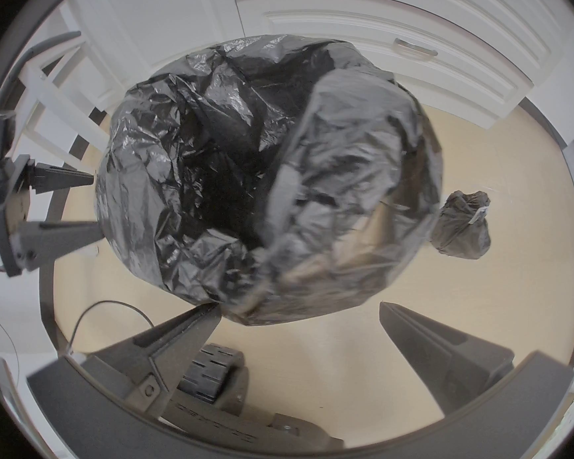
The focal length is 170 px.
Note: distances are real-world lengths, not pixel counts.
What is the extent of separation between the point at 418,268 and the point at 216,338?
0.403 m

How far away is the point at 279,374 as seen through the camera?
0.256 m

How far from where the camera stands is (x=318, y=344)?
26.2 centimetres

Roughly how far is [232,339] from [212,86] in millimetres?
372

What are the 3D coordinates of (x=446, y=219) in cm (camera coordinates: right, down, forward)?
(22.4, -1.2, 18.3)

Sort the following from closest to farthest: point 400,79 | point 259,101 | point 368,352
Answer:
point 259,101, point 368,352, point 400,79

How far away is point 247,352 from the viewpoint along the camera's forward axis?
270 millimetres

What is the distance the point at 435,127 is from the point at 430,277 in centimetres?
40.3

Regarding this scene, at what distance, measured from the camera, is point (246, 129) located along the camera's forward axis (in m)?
0.167

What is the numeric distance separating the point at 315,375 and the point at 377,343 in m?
0.125

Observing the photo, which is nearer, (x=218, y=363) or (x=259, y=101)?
(x=259, y=101)

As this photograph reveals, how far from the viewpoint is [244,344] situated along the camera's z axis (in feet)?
0.897

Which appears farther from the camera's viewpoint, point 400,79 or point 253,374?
point 400,79

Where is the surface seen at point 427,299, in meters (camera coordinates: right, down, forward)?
(0.264, 0.137, 0.253)

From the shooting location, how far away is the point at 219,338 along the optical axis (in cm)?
28.1

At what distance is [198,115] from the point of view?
5.52 inches

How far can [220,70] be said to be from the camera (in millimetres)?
128

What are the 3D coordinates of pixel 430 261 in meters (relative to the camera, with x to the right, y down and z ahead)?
(0.278, 0.065, 0.267)

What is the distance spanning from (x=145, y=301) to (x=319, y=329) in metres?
0.378

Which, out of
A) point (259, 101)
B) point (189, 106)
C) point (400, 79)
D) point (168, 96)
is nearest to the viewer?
point (168, 96)

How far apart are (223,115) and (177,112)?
46mm

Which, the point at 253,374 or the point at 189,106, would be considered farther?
the point at 253,374

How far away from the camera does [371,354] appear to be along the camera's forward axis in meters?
0.246
